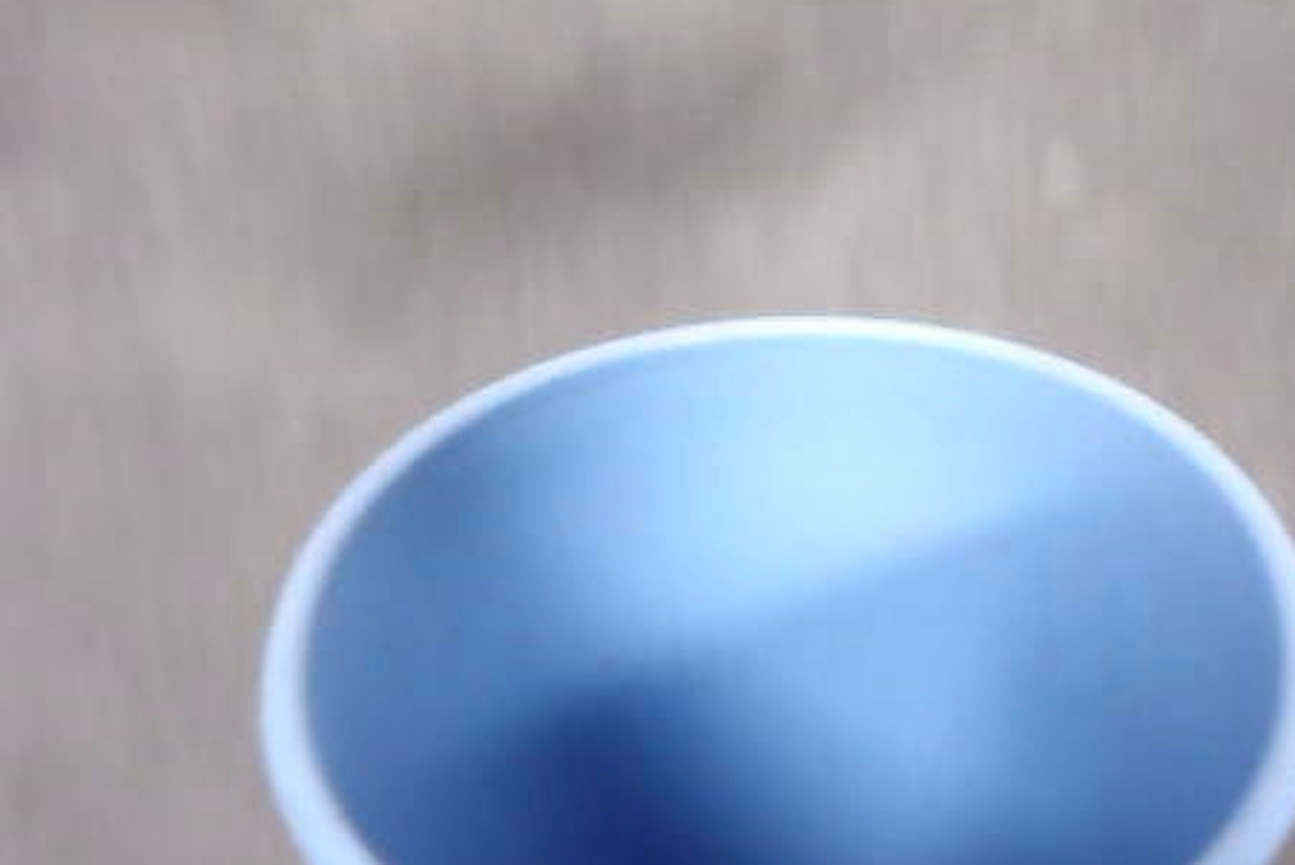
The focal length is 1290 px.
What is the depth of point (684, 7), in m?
0.345
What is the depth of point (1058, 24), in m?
0.356
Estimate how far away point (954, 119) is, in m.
0.330
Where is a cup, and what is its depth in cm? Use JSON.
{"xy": [796, 714], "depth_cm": 13.8}
